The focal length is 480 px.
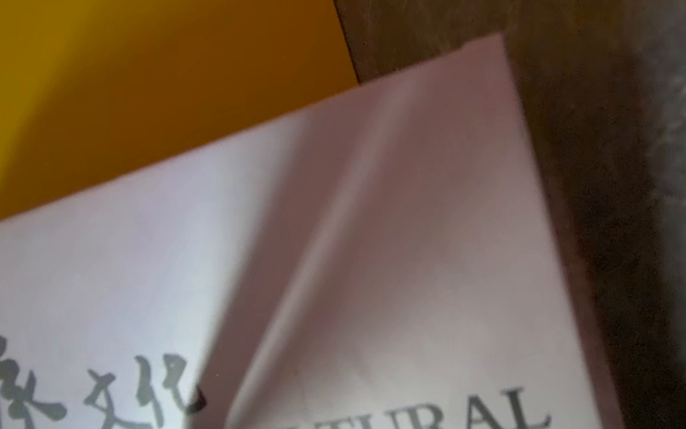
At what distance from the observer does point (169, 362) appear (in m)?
0.097

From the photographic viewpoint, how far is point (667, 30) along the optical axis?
2.66 inches

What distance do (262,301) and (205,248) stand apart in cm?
1.4

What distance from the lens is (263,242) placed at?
0.085 meters

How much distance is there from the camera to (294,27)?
191mm

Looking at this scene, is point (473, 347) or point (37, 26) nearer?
point (473, 347)

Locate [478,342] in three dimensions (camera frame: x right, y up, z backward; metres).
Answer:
(0.022, -0.019, -0.074)

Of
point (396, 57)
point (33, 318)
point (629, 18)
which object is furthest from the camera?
point (396, 57)

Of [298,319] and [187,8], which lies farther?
[187,8]

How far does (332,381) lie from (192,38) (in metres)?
0.140

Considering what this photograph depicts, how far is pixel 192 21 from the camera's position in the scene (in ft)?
0.595

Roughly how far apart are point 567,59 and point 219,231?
0.073 m

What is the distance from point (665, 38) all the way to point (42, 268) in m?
0.121

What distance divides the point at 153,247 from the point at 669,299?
98 millimetres

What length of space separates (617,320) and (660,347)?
0.011 meters

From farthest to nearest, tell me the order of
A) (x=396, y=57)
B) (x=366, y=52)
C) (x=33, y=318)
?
(x=366, y=52)
(x=396, y=57)
(x=33, y=318)

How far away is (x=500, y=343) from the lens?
7.2cm

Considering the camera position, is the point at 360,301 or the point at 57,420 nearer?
the point at 360,301

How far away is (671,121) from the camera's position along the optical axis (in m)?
0.072

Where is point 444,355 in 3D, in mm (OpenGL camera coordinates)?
(17, -21, -76)

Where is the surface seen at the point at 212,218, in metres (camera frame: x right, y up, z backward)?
(-0.022, 0.000, -0.089)

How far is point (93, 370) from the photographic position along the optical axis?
0.343 feet

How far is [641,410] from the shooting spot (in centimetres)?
10.2
